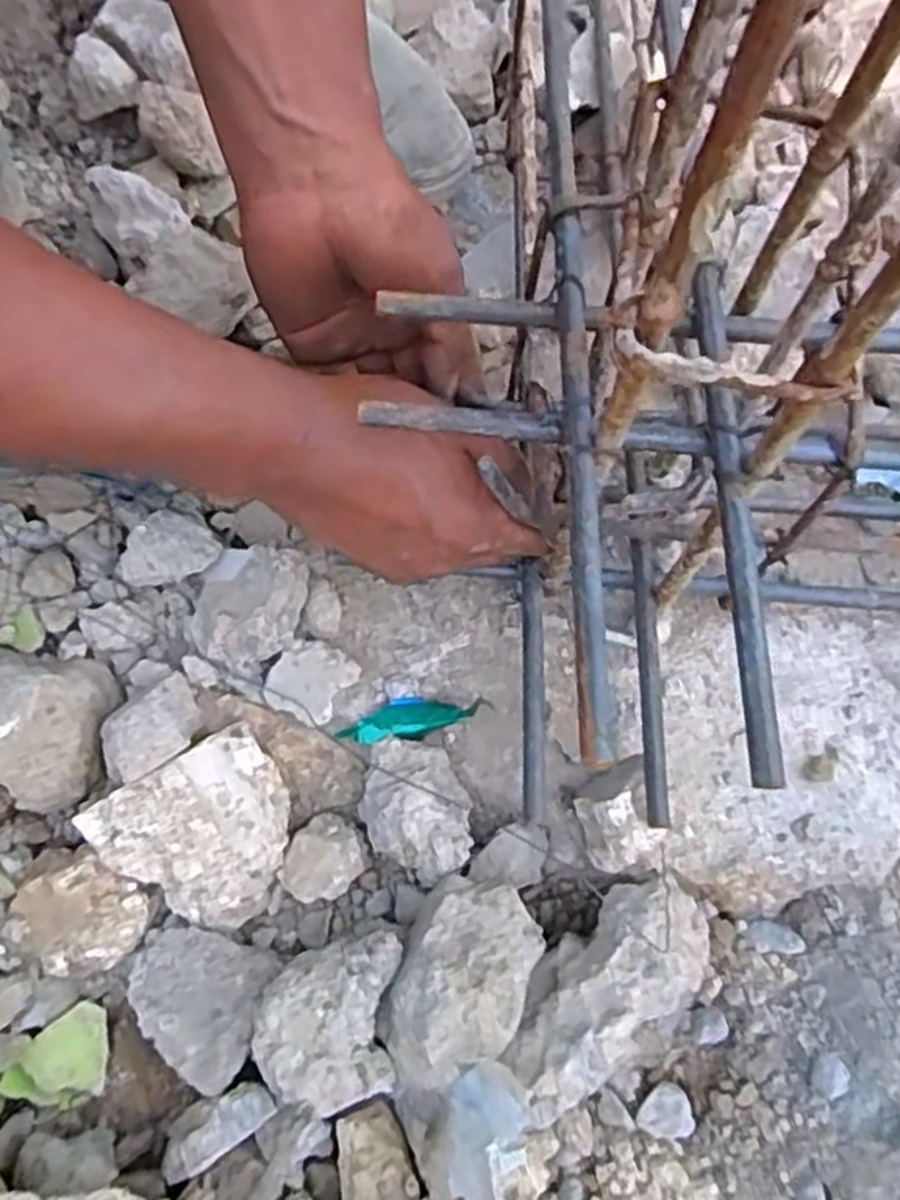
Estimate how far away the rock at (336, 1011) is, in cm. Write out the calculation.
Endpoints: (327, 946), (327, 1119)
Actual size ~ 6.9 cm
Apparent size = 1119 - 946 = 173 px
Focal length ~ 890 px
Depth = focal length * actual size / apparent size = 890 * 6.9 / 173 = 35.5 cm
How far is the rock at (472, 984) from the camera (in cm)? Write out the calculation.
Endpoints: (504, 884), (423, 1089)
Actual size ~ 8.6 cm
Apparent size = sqrt((504 - 423)**2 + (1089 - 884)**2) = 220 px
Depth = focal length * actual size / apparent size = 890 * 8.6 / 220 = 34.8 cm
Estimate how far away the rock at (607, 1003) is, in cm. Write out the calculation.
Endpoints: (696, 901), (520, 1081)
Actual size ~ 10.2 cm
Apparent size = sqrt((696 - 520)**2 + (1081 - 901)**2) = 252 px
Depth = focal length * actual size / apparent size = 890 * 10.2 / 252 = 36.0 cm
